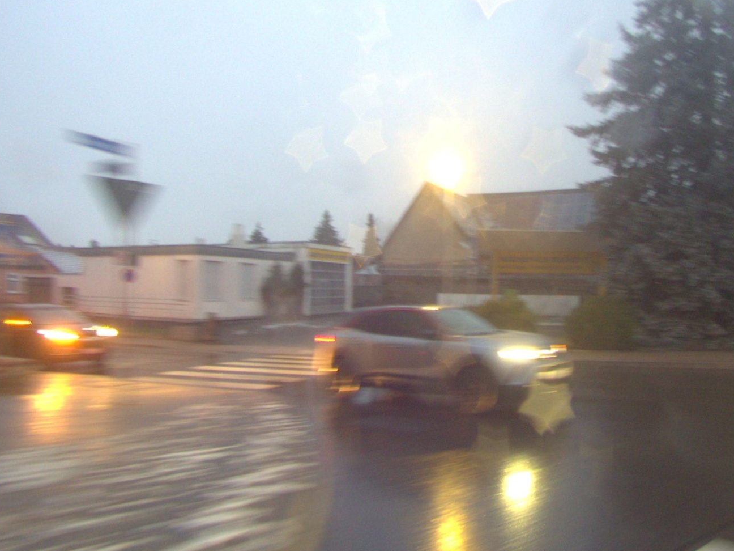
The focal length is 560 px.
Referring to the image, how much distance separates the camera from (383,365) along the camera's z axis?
8.70 metres

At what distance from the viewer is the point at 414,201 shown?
4457 cm

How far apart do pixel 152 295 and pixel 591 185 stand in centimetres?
1968

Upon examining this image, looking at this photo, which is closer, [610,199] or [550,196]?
[610,199]

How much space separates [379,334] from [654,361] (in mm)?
7679

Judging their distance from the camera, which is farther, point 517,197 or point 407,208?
point 517,197

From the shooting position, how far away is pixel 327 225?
7355 centimetres

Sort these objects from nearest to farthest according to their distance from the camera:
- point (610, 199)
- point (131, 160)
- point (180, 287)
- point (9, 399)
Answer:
1. point (9, 399)
2. point (131, 160)
3. point (610, 199)
4. point (180, 287)

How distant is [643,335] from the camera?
16.3 metres

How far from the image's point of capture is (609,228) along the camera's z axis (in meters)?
19.6

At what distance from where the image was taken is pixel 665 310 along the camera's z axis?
1653cm

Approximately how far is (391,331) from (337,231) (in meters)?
65.3

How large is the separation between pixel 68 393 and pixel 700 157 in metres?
17.8

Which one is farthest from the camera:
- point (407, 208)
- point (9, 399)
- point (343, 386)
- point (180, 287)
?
point (407, 208)

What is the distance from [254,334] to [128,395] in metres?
14.3

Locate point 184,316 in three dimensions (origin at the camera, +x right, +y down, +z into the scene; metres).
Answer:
(-8.24, 1.78, 25.63)

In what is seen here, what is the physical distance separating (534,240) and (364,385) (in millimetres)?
18547

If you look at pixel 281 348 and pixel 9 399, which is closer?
pixel 9 399

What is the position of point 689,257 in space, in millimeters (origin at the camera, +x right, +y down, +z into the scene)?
(9544, -516, 16395)

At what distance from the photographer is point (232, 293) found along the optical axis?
89.7 feet

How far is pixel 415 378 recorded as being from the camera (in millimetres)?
8271

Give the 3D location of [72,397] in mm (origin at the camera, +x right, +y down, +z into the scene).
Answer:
(-4267, 1697, 8223)

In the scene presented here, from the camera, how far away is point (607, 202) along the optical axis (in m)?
18.6
